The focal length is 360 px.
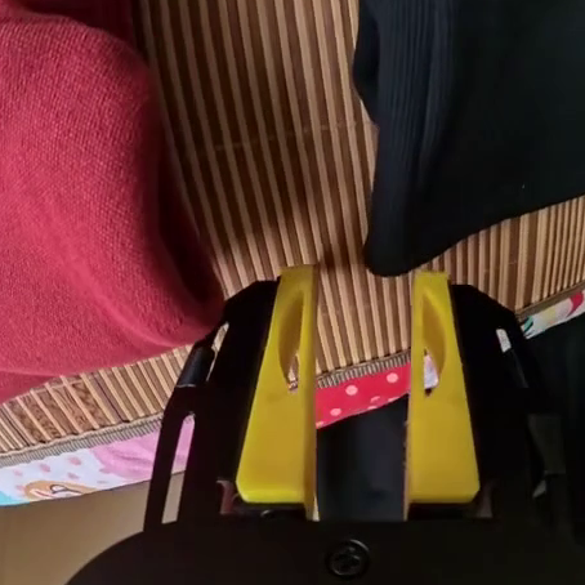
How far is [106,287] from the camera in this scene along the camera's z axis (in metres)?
0.088

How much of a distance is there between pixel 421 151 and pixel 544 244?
129 millimetres

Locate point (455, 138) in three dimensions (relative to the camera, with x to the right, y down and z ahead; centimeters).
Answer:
(6.6, -6.5, 13.2)

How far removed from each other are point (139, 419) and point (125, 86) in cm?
18.5

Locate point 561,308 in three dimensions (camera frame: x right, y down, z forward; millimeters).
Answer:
(197, 14, 219)

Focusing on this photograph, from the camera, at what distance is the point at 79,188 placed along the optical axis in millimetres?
75

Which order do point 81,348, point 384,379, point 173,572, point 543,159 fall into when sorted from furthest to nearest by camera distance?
point 384,379 → point 543,159 → point 81,348 → point 173,572

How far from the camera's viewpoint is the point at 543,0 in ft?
0.356

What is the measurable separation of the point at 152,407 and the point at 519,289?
0.237m

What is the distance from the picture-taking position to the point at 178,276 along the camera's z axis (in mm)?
92

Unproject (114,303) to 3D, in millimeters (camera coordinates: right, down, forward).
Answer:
(-47, 3, 91)

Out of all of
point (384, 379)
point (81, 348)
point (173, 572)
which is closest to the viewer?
point (173, 572)

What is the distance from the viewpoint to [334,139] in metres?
0.143

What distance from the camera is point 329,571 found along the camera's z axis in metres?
0.046

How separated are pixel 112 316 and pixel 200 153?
0.075 meters

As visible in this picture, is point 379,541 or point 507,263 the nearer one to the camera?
point 379,541

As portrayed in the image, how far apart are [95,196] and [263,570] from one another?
8.0cm

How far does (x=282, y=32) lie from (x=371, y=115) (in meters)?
0.050

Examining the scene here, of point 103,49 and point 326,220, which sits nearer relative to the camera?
point 103,49

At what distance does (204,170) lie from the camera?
142 mm

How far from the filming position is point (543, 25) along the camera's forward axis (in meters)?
0.114

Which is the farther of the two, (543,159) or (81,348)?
(543,159)

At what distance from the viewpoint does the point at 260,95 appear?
0.430ft
